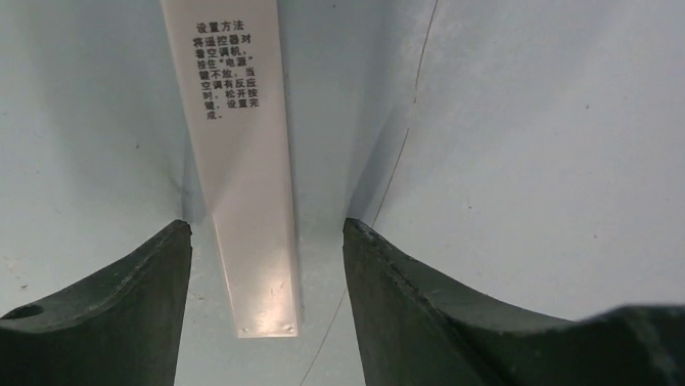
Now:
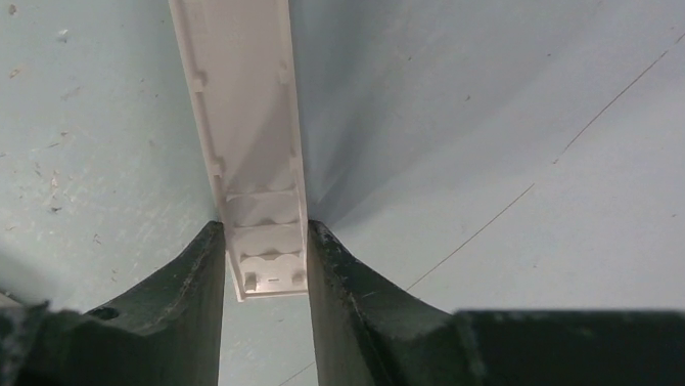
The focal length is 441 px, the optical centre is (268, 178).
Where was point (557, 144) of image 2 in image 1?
[395, 86]
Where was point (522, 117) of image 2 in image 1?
[341, 75]
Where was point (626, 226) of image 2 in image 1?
[533, 138]
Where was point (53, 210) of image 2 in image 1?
[18, 292]
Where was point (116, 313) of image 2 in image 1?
on the gripper
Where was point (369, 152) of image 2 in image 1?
[223, 159]
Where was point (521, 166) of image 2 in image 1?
[374, 120]
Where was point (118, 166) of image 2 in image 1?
[39, 242]
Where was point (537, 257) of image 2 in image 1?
[458, 200]
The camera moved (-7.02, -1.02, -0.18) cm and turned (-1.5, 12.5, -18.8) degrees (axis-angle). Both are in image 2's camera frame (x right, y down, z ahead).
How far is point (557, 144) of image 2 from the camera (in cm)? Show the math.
In image 1: (395, 86)
Lens distortion: small
Without the rotation = (395, 86) rotated by (1.5, -12.5, 18.8) degrees = (321, 107)
Disparity in x = 321 - 557 = -236 px
Pixels from centre = 321 - 268 = 53 px
Depth = (focal length · move right - pixels from centre · move ahead) / disparity = (441 · (-7.02) - 53 · (-0.18)) / (-236) = (-3095.82 - (-9.54)) / (-236) = -3086.28 / (-236) = 13.1 cm
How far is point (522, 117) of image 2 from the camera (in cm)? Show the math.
In image 1: (341, 75)
Lens distortion: small
Without the rotation = (341, 75) rotated by (1.5, -12.5, 18.8) degrees = (277, 78)
Disparity in x = 277 - 522 = -245 px
Pixels from centre = 277 - 268 = 9 px
Depth = (focal length · move right - pixels from centre · move ahead) / disparity = (441 · (-7.02) - 9 · (-0.18)) / (-245) = (-3095.82 - (-1.62)) / (-245) = -3094.2 / (-245) = 12.6 cm
